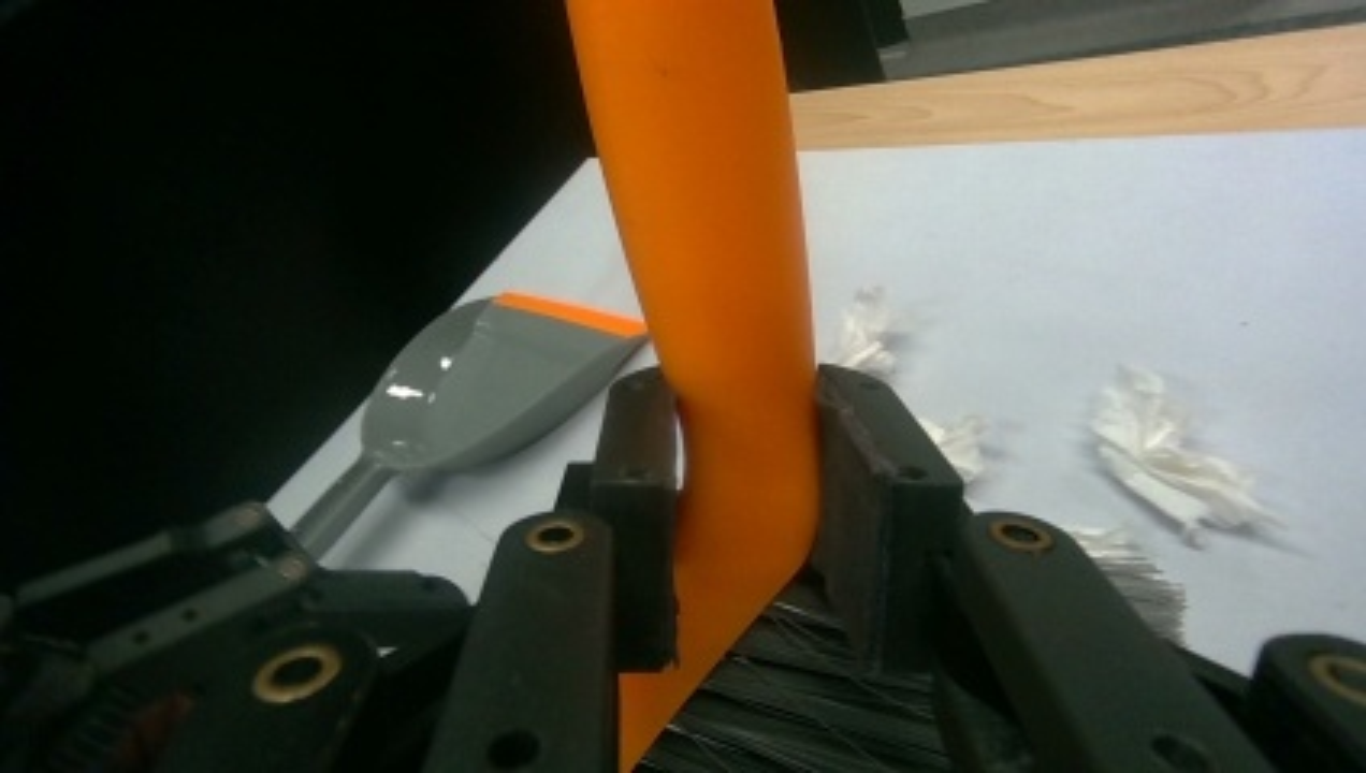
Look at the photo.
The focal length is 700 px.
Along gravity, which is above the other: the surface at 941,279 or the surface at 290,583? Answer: the surface at 290,583
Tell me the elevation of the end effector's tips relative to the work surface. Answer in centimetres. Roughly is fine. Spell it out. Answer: fourteen centimetres
